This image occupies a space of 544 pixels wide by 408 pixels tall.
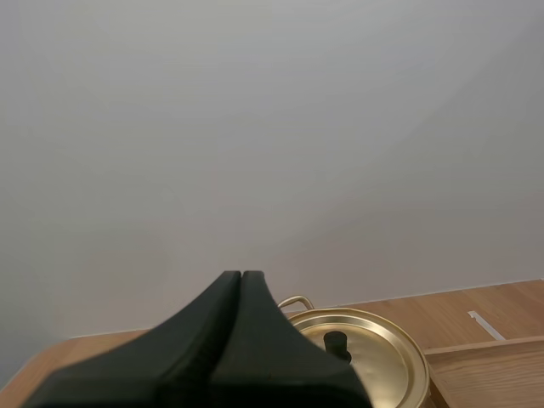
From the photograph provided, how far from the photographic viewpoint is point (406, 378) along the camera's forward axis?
1.002 feet

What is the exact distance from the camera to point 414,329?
0.47 metres

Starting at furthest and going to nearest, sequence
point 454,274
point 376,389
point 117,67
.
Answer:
point 454,274 → point 117,67 → point 376,389

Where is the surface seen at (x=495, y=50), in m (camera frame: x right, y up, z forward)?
(0.301, 0.204, 0.449)

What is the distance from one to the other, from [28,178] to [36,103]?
0.349 feet

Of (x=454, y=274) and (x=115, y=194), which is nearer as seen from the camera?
(x=115, y=194)

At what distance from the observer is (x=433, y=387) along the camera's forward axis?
353mm

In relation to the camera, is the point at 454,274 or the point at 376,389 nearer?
the point at 376,389

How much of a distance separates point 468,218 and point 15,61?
26.47 inches

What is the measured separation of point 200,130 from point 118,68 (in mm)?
128

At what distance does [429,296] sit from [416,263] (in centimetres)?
6.1

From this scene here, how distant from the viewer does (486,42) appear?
44.5 centimetres

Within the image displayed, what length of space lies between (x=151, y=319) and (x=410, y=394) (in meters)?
0.41

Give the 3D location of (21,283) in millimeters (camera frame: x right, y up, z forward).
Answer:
(-391, -130, 504)

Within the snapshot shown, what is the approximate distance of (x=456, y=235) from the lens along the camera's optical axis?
527mm

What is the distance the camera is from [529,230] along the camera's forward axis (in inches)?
20.92

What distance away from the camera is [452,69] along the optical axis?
0.45m

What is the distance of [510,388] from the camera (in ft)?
1.16

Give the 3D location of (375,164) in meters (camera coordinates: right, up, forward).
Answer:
(0.145, 0.051, 0.485)

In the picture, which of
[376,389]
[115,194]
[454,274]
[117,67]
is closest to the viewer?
[376,389]

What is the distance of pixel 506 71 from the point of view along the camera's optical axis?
1.503 ft

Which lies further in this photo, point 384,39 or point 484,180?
point 484,180

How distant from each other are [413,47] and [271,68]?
19.3cm
